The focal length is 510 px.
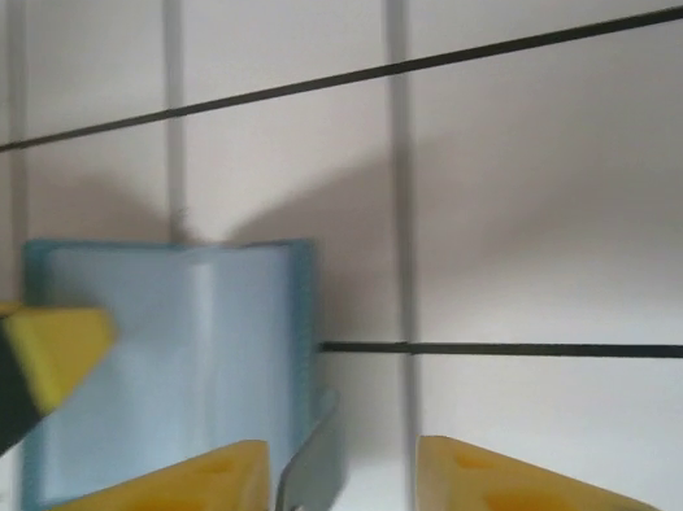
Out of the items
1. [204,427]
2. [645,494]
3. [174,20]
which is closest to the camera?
[645,494]

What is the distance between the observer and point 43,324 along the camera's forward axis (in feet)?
0.543

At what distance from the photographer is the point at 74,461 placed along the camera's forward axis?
0.192 metres

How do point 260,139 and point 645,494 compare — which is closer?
point 645,494

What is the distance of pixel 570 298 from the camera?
163mm

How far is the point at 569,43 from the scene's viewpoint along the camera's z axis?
6.54 inches

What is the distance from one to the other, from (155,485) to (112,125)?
0.206m

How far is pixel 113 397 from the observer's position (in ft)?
0.632

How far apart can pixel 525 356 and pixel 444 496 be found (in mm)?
104

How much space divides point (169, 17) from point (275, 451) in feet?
0.617

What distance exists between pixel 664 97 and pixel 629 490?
0.119 m

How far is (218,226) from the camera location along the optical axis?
0.696 ft

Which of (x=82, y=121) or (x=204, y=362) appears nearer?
(x=204, y=362)

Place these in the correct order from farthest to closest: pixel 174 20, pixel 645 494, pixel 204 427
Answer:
1. pixel 174 20
2. pixel 204 427
3. pixel 645 494

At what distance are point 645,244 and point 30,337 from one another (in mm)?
194

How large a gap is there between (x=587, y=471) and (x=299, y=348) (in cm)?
10.3

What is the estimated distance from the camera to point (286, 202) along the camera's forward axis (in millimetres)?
201

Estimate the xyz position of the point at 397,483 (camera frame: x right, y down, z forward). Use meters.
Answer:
(0.020, 0.082, 0.180)

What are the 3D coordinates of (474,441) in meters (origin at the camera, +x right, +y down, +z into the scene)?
(0.045, 0.063, 0.171)

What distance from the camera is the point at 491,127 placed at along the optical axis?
6.84 inches

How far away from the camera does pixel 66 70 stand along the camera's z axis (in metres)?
0.247

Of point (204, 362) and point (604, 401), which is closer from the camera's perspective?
point (604, 401)

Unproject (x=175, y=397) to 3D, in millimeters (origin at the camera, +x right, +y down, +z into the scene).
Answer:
(-64, 55, 193)
